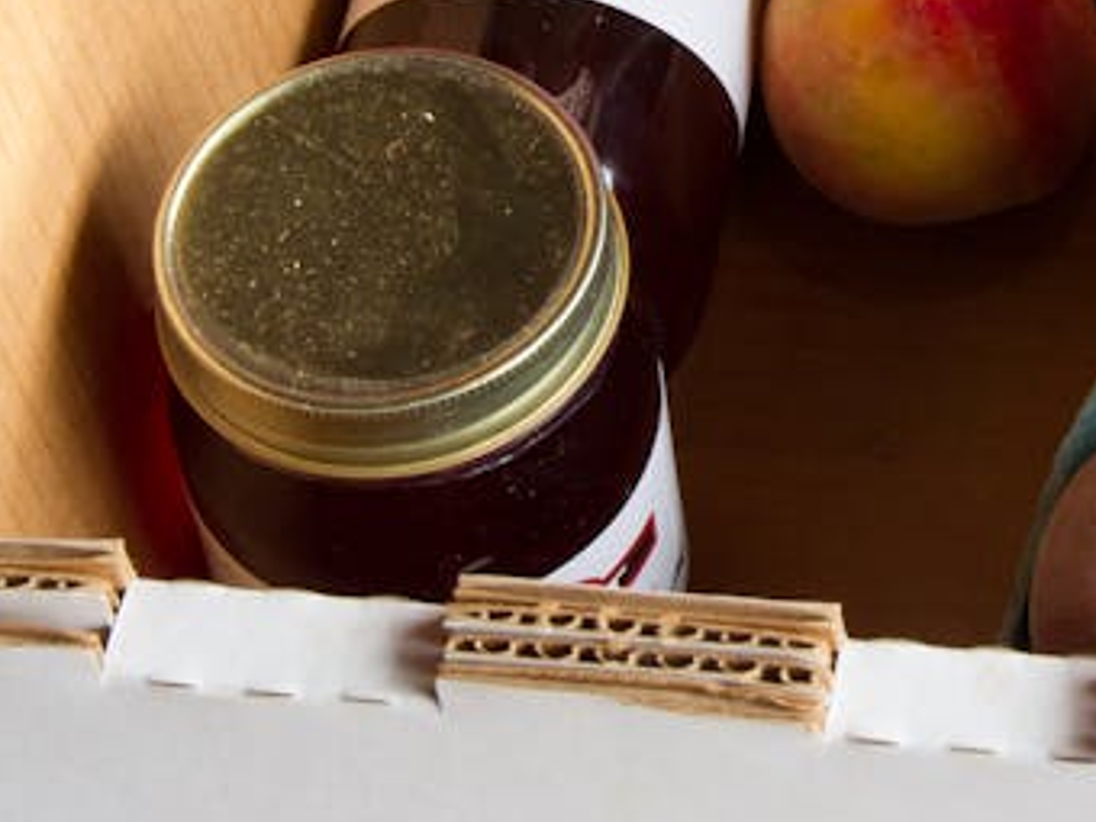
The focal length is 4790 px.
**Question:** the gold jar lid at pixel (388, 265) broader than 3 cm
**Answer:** yes

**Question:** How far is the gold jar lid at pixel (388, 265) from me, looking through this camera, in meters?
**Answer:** It's about 0.719 m away.

